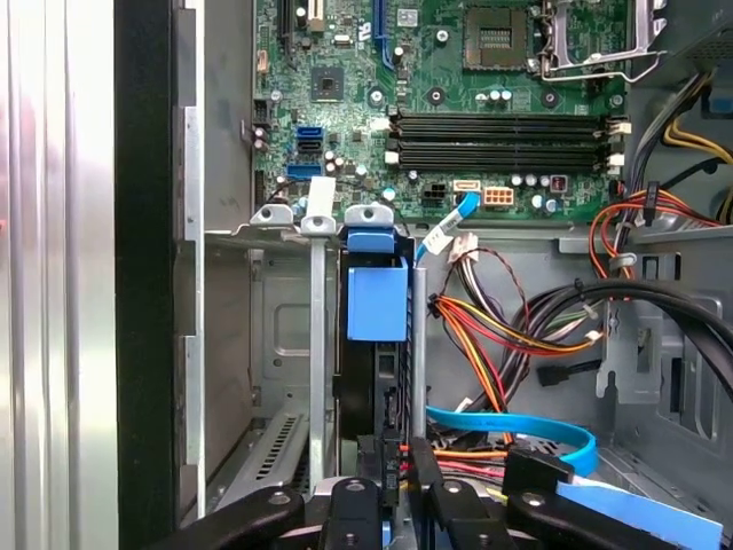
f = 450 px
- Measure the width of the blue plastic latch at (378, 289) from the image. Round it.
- Probably around 2 centimeters.
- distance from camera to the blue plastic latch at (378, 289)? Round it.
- Depth: 16 centimeters.
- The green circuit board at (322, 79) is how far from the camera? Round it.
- Its depth is about 30 centimeters.
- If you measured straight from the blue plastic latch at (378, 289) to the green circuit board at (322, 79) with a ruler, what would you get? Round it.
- I'd say 19 centimeters.
